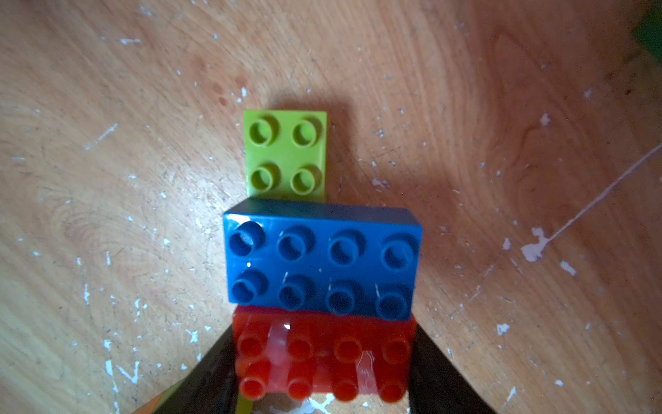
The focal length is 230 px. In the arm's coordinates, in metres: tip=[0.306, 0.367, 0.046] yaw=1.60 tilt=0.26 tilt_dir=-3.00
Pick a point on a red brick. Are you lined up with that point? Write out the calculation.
Red brick: at (322, 358)
Going straight down, the gripper lands at: (326, 335)
Error right in the image ≈ -0.001 m
Error up in the image ≈ 0.004 m
Image right, in the arm's axes = (cos(yaw), sin(yaw)) = (cos(1.60), sin(1.60)) = (-0.029, 1.000)
Image up, in the arm's axes = (-sin(yaw), cos(yaw)) = (-1.000, -0.029)
Move = error right × image right + error up × image up = -0.001 × (-0.029, 1.000) + 0.004 × (-1.000, -0.029) = (-0.004, -0.001) m
Target = tip + move = (0.306, 0.367) + (-0.004, -0.001) = (0.302, 0.366) m
Length of the move = √((-0.004)² + (-0.001)²) = 0.004 m
Lined up (within 0.02 m)? 0.004 < 0.02, so yes
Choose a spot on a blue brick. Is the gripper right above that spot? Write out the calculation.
Blue brick: at (322, 258)
Going straight down, the gripper lands at: (326, 335)
Error right in the image ≈ -0.001 m
Error up in the image ≈ 0.037 m
Image right, in the arm's axes = (cos(yaw), sin(yaw)) = (cos(1.60), sin(1.60)) = (-0.029, 1.000)
Image up, in the arm's axes = (-sin(yaw), cos(yaw)) = (-1.000, -0.029)
Move = error right × image right + error up × image up = -0.001 × (-0.029, 1.000) + 0.037 × (-1.000, -0.029) = (-0.037, -0.002) m
Target = tip + move = (0.306, 0.367) + (-0.037, -0.002) = (0.269, 0.365) m
Length of the move = √((-0.037)² + (-0.002)²) = 0.037 m
Lined up (within 0.02 m)? 0.037 ≥ 0.02, so no
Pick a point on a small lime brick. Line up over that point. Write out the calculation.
Small lime brick: at (285, 154)
Going straight down, the gripper lands at: (326, 335)
Error right in the image ≈ -0.017 m
Error up in the image ≈ 0.068 m
Image right, in the arm's axes = (cos(yaw), sin(yaw)) = (cos(1.60), sin(1.60)) = (-0.029, 1.000)
Image up, in the arm's axes = (-sin(yaw), cos(yaw)) = (-1.000, -0.029)
Move = error right × image right + error up × image up = -0.017 × (-0.029, 1.000) + 0.068 × (-1.000, -0.029) = (-0.068, -0.019) m
Target = tip + move = (0.306, 0.367) + (-0.068, -0.019) = (0.238, 0.348) m
Length of the move = √((-0.068)² + (-0.019)²) = 0.071 m
Lined up before moving (within 0.02 m)? 0.071 ≥ 0.02, so no
